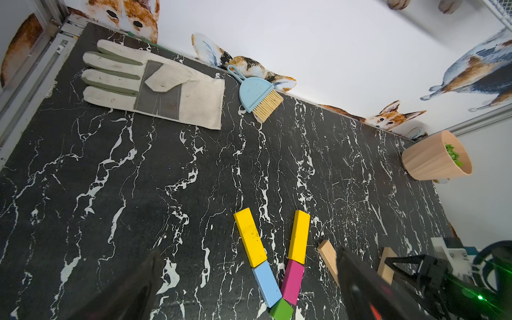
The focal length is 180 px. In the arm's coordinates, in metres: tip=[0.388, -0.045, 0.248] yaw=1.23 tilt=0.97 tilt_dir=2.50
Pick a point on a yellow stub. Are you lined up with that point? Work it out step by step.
Yellow stub: pixel (249, 235)
Going straight down, the gripper lands at: (192, 248)
Error right in the image: about 0.093 m
Error up in the image: about 0.020 m
Image right, in the arm's axes = (cos(yaw), sin(yaw)) = (cos(1.23), sin(1.23)) = (0.334, 0.942)
Image up, in the arm's axes = (-sin(yaw), cos(yaw)) = (-0.942, 0.334)
Move = error right * image right + error up * image up = 0.093 * (0.334, 0.942) + 0.020 * (-0.942, 0.334) = (0.012, 0.094) m
Goal = tip + move = (0.388, -0.045) + (0.012, 0.094) = (0.400, 0.049) m
Distance to move = sqrt(0.012^2 + 0.094^2) = 0.095 m
Lined up (within 0.02 m)? 0.095 >= 0.02, so no
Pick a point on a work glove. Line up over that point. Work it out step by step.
Work glove: pixel (136, 81)
Going straight down, the gripper lands at: (192, 248)
Error right in the image: about -0.140 m
Error up in the image: about 0.269 m
Image right, in the arm's axes = (cos(yaw), sin(yaw)) = (cos(1.23), sin(1.23)) = (0.334, 0.942)
Image up, in the arm's axes = (-sin(yaw), cos(yaw)) = (-0.942, 0.334)
Move = error right * image right + error up * image up = -0.140 * (0.334, 0.942) + 0.269 * (-0.942, 0.334) = (-0.300, -0.042) m
Goal = tip + move = (0.388, -0.045) + (-0.300, -0.042) = (0.088, -0.087) m
Distance to move = sqrt((-0.300)^2 + (-0.042)^2) = 0.303 m
Lined up before the move (within 0.02 m)? 0.303 >= 0.02, so no
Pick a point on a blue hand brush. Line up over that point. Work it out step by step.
Blue hand brush: pixel (260, 99)
Going straight down, the gripper lands at: (192, 248)
Error right in the image: about 0.121 m
Error up in the image: about 0.314 m
Image right, in the arm's axes = (cos(yaw), sin(yaw)) = (cos(1.23), sin(1.23)) = (0.334, 0.942)
Image up, in the arm's axes = (-sin(yaw), cos(yaw)) = (-0.942, 0.334)
Move = error right * image right + error up * image up = 0.121 * (0.334, 0.942) + 0.314 * (-0.942, 0.334) = (-0.255, 0.219) m
Goal = tip + move = (0.388, -0.045) + (-0.255, 0.219) = (0.133, 0.174) m
Distance to move = sqrt((-0.255)^2 + 0.219^2) = 0.336 m
Lined up before the move (within 0.02 m)? 0.336 >= 0.02, so no
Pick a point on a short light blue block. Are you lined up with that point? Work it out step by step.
Short light blue block: pixel (269, 288)
Going straight down, the gripper lands at: (192, 248)
Error right in the image: about 0.128 m
Error up in the image: about -0.056 m
Image right, in the arm's axes = (cos(yaw), sin(yaw)) = (cos(1.23), sin(1.23)) = (0.334, 0.942)
Image up, in the arm's axes = (-sin(yaw), cos(yaw)) = (-0.942, 0.334)
Move = error right * image right + error up * image up = 0.128 * (0.334, 0.942) + (-0.056) * (-0.942, 0.334) = (0.096, 0.102) m
Goal = tip + move = (0.388, -0.045) + (0.096, 0.102) = (0.484, 0.057) m
Distance to move = sqrt(0.096^2 + 0.102^2) = 0.140 m
Lined up (within 0.02 m)? 0.140 >= 0.02, so no
